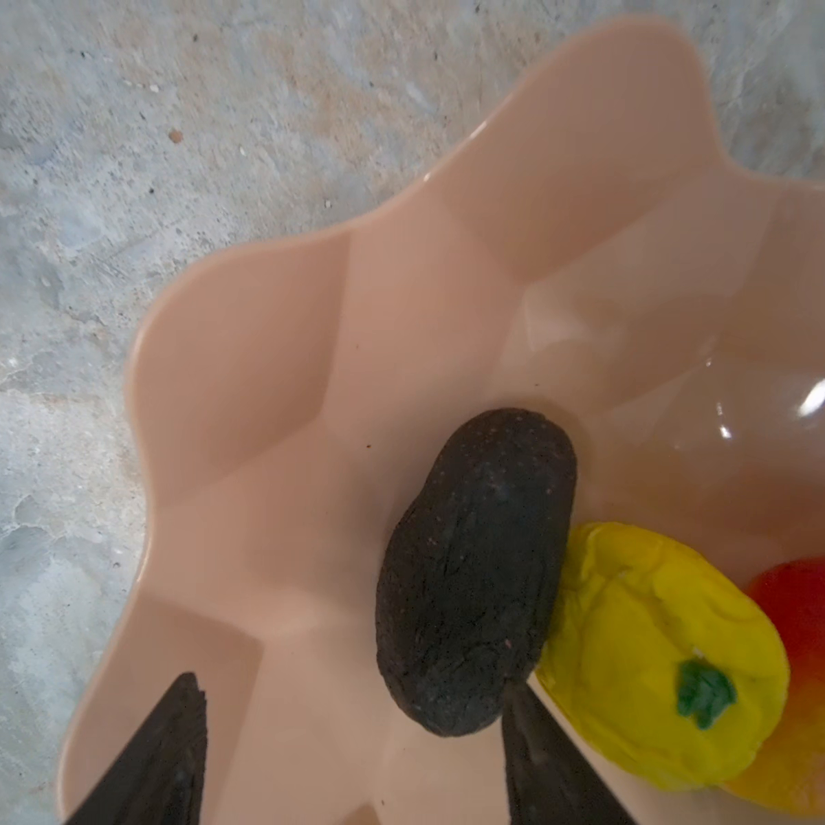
**Question:** If you stood behind the lens, would the yellow citrus be on your right compared to the dark avocado?
**Answer:** yes

**Question:** Starting above the yellow citrus, does the gripper need to move right in the image to reach the dark avocado?
**Answer:** no

